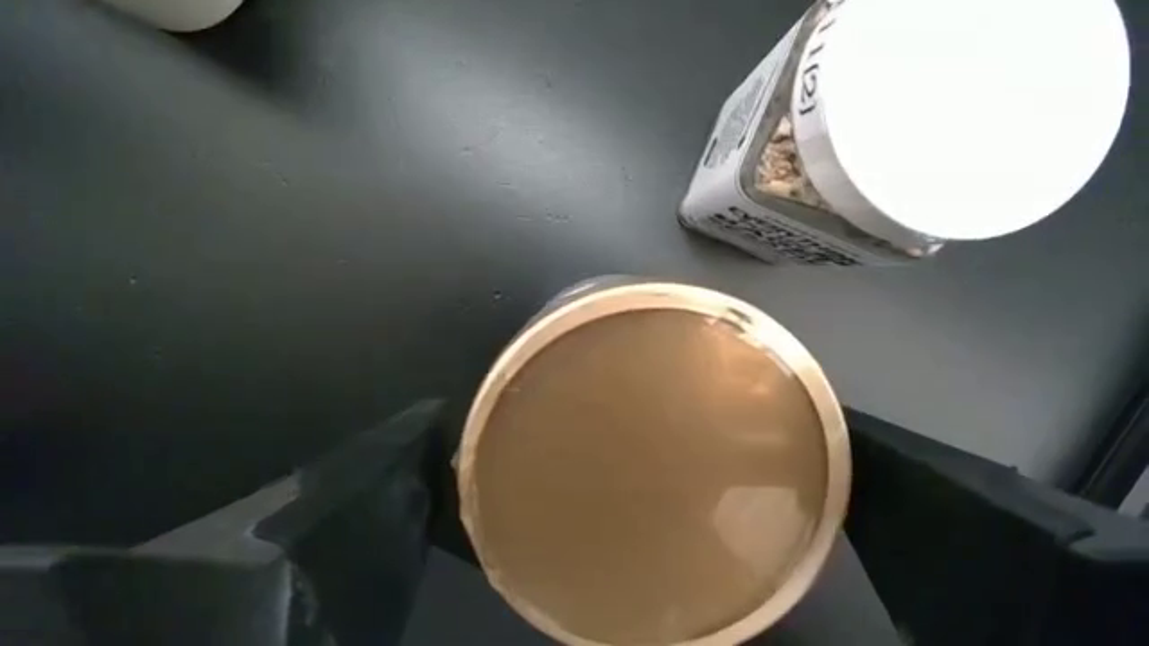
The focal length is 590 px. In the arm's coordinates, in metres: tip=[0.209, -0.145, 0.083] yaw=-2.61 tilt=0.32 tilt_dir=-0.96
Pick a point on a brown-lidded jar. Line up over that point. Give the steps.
Brown-lidded jar: at (650, 462)
Where the gripper would land: (633, 427)
Offset right in the picture ≈ 0.001 m
Offset up in the picture ≈ -0.002 m
Picture right, in the arm's axes = (cos(yaw), sin(yaw)) = (cos(-2.61), sin(-2.61)) = (-0.862, -0.507)
Picture up, in the arm's axes = (-sin(yaw), cos(yaw)) = (0.507, -0.862)
Move = offset right × picture right + offset up × picture up = 0.001 × (-0.862, -0.507) + (-0.002) × (0.507, -0.862) = (-0.002, 0.001) m
Target = tip + move = (0.209, -0.145) + (-0.002, 0.001) = (0.207, -0.144) m
Length of the move = √((-0.002)² + 0.001²) = 0.002 m
Lined up before the move (within 0.02 m)? 0.002 < 0.02, so yes
